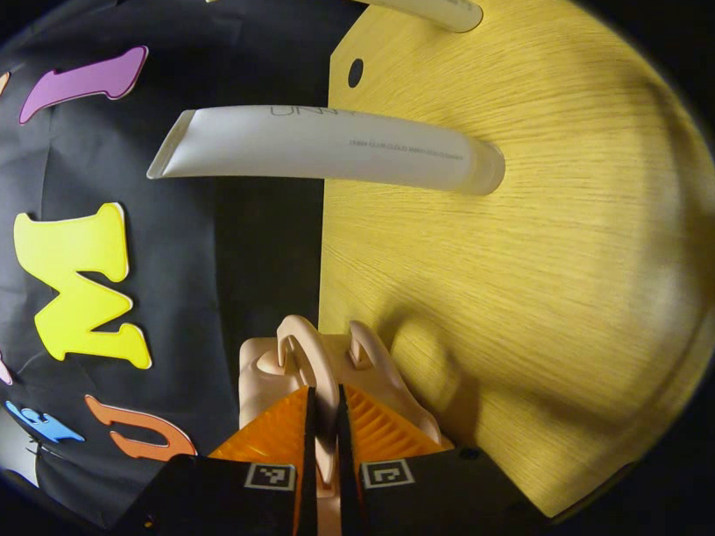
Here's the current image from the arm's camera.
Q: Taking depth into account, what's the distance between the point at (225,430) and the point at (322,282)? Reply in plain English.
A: The 3D distance between the point at (225,430) and the point at (322,282) comes to 446mm.
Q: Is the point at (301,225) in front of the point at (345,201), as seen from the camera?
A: Nope.
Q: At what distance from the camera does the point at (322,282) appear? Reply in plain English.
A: The distance between the lens and the point at (322,282) is 434mm.
